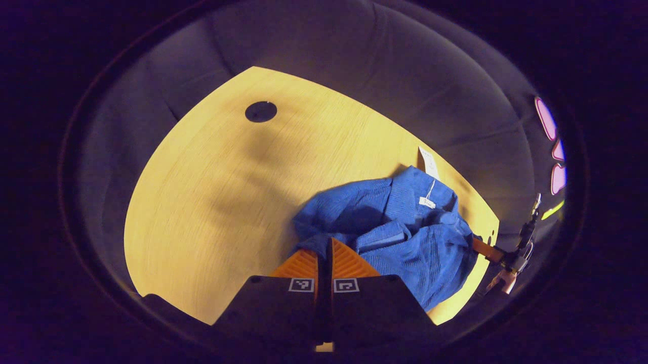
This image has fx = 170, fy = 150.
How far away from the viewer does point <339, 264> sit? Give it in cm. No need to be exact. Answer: Around 10cm.
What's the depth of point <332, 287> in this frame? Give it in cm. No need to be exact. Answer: Around 7cm.
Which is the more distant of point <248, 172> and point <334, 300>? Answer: Point <248, 172>.
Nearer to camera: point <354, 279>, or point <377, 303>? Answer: Point <377, 303>.
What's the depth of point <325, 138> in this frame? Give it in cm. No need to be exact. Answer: Around 27cm.
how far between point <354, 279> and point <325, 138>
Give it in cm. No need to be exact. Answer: Around 25cm.
